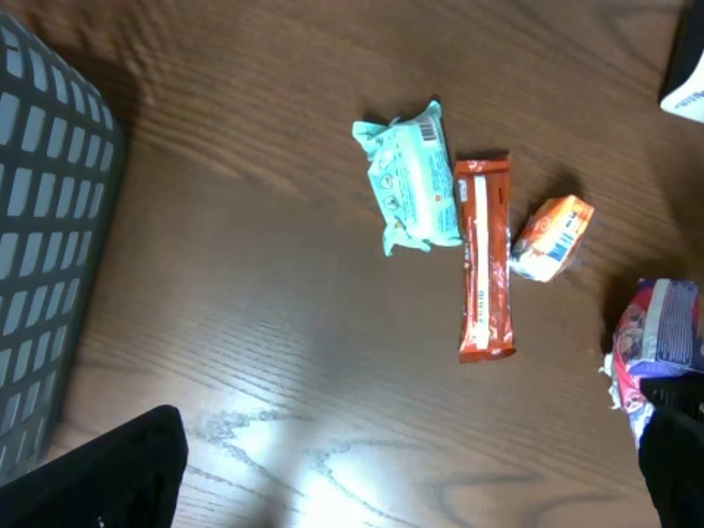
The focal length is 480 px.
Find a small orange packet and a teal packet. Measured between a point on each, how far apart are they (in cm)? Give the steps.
Small orange packet: at (484, 176), depth ≈ 41.2 cm
Teal packet: at (405, 147), depth ≈ 38.5 cm
Offset in the image plane ≈ 7.1 cm
Depth offset = 41.2 − 38.5 = 2.7 cm
Straight-line distance = √(offset in the image plane² + depth offset²) = √(7.1² + 2.7²) = 7.6 cm
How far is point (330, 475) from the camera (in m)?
0.433
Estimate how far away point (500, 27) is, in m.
0.428
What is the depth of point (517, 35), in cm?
43.0
